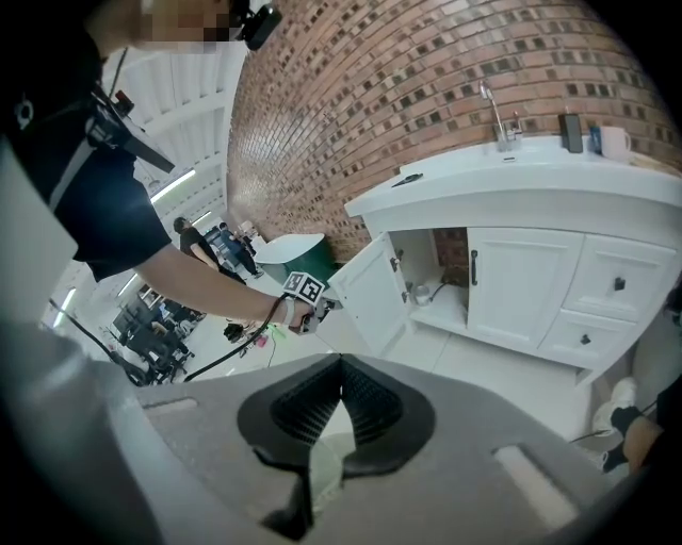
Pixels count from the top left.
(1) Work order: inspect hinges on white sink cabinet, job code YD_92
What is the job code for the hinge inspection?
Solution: The job code is YD_92.
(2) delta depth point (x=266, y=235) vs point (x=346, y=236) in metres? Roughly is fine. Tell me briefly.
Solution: Point (x=266, y=235) is farther by 1.9 meters.
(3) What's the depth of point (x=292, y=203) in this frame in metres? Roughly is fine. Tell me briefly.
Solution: Somewhere near 1.8 meters.
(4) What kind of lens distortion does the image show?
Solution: Strong fisheye distortion
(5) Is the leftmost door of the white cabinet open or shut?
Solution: The leftmost cabinet door is open.
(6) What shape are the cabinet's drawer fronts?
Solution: The drawer fronts are roughly rectangular.
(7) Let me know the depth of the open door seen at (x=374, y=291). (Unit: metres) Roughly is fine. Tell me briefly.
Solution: About 0.6 meters.
